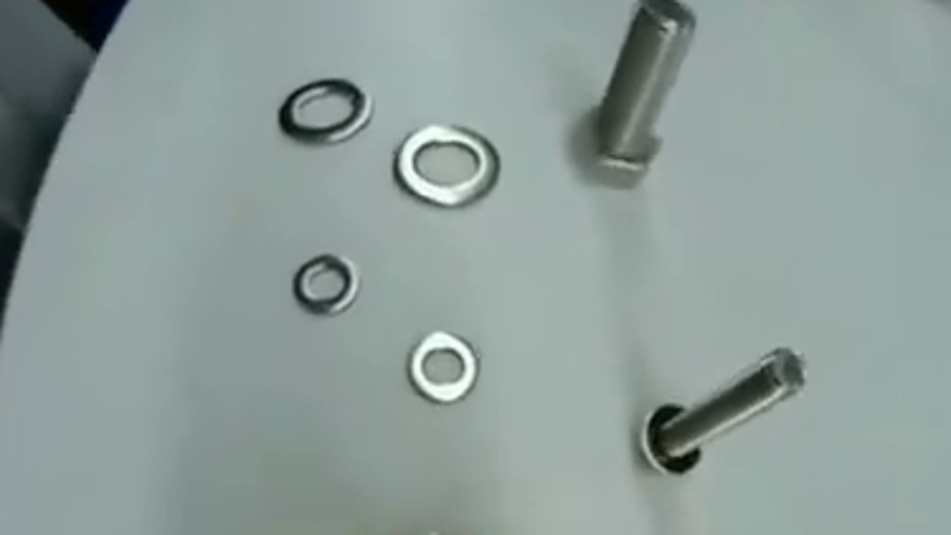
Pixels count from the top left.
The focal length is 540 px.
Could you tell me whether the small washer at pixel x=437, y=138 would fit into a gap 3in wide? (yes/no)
yes
